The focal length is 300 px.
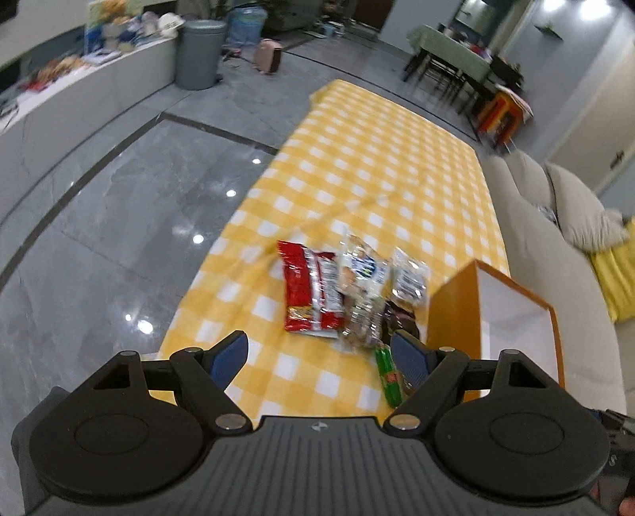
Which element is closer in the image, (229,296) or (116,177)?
(229,296)

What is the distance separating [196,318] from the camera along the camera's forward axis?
330mm

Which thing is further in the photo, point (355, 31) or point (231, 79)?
point (355, 31)

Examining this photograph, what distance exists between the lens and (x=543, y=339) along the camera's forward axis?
1.296 feet

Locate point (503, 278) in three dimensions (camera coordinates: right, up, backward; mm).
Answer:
(284, -22, -391)

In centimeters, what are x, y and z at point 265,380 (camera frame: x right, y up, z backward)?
(-6.1, -13.3, -31.8)

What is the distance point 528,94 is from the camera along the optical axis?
2.182 m

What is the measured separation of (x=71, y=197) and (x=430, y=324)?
46.23 inches

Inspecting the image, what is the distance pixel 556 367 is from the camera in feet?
1.120

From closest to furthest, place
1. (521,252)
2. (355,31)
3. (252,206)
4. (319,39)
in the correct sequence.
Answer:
(252,206) < (521,252) < (319,39) < (355,31)

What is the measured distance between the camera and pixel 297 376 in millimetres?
334

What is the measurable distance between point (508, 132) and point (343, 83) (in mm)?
2351

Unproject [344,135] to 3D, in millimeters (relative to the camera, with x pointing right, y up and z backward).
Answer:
(63, 319, -680)

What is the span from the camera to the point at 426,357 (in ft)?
0.338

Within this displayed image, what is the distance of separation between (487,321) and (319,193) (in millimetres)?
392

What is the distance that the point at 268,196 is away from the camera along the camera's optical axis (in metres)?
0.482

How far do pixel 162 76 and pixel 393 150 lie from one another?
4.574 feet

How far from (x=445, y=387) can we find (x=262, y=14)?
281.0 cm

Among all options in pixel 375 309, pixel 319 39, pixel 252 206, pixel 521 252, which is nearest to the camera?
pixel 375 309

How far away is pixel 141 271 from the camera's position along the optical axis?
0.746 m

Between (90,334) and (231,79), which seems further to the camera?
(231,79)

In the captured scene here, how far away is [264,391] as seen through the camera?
0.310 m

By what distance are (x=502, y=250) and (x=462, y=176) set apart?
0.274 m
